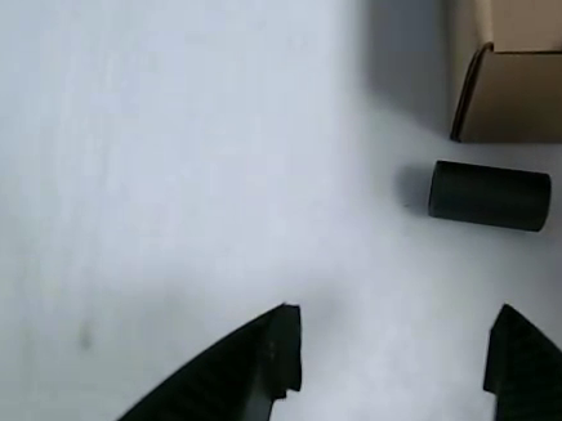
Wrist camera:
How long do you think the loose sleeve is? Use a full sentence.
A ruler laid along the loose sleeve would read about 3.6 cm.
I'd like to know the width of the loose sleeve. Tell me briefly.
Measured across, the loose sleeve comes to 1.8 cm.
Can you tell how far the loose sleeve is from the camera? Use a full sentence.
By my estimate, the loose sleeve is 17.8 cm from the camera.
